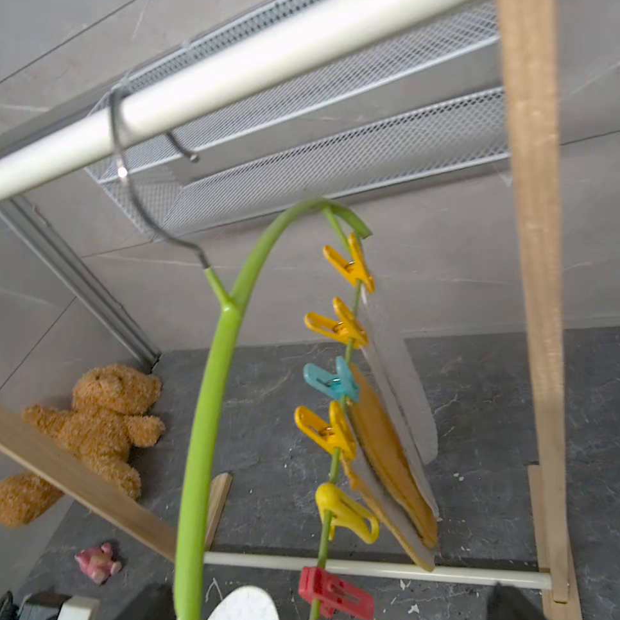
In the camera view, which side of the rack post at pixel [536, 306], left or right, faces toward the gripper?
Left
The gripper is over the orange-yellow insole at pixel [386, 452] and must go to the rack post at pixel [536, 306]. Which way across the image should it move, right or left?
Right
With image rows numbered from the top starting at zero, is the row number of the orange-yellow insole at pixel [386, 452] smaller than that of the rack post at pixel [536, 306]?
No
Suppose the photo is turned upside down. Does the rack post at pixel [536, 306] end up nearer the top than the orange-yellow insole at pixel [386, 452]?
No
